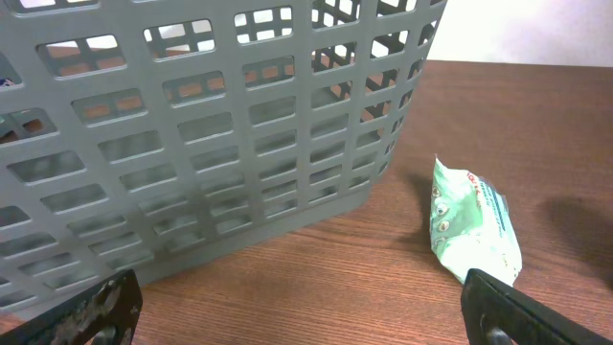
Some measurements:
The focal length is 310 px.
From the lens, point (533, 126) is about 0.399 m away.
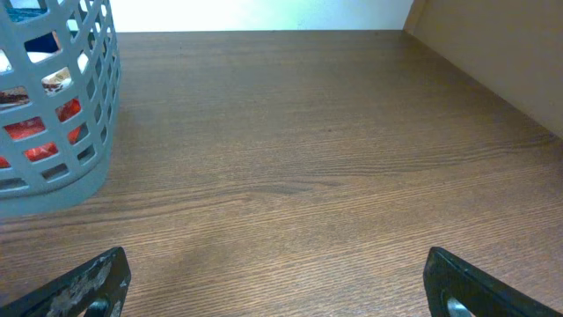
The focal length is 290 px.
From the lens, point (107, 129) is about 0.273 m away.
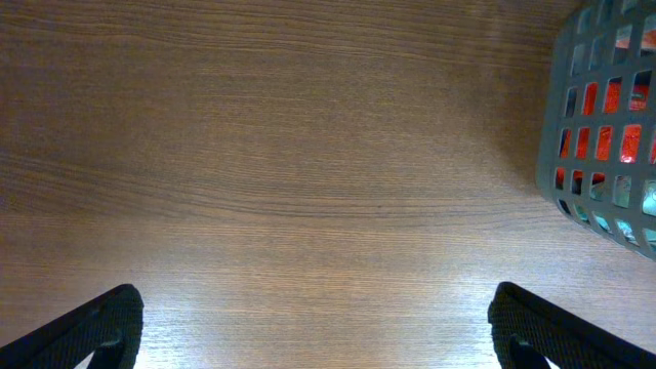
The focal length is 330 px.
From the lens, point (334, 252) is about 0.353 m away.
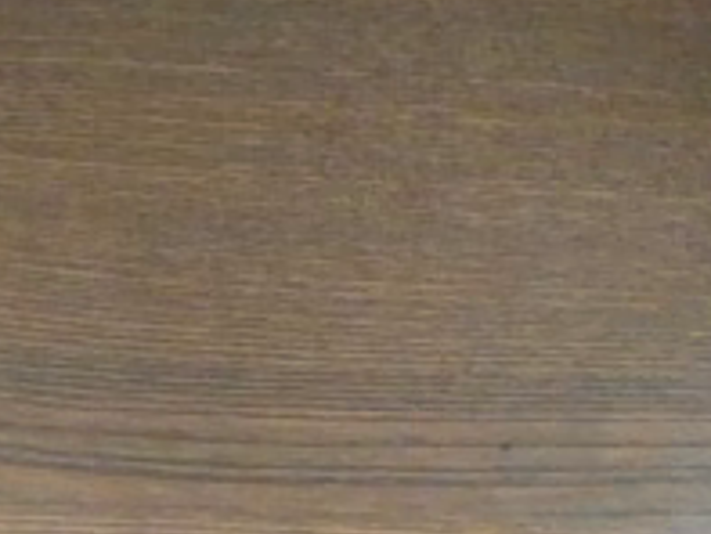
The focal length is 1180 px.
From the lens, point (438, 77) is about 0.340 m away.
